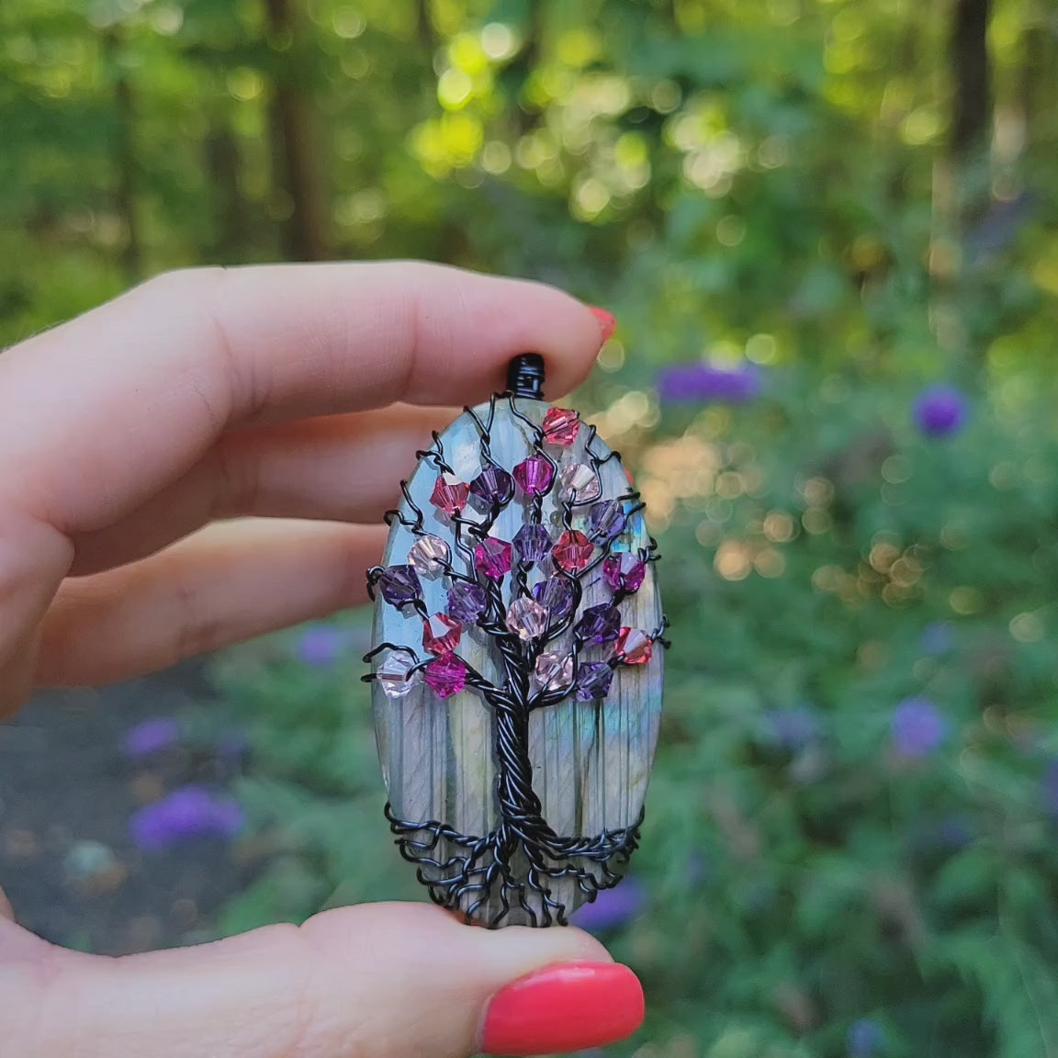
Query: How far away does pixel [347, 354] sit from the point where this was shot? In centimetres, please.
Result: approx. 16.6 cm
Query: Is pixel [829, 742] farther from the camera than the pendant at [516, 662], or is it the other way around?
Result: pixel [829, 742]
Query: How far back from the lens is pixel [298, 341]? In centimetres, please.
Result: approx. 16.2 cm
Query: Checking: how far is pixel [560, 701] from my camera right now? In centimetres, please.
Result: approx. 14.2 cm
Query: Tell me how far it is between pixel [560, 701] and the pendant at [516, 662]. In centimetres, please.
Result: approx. 0.6 cm
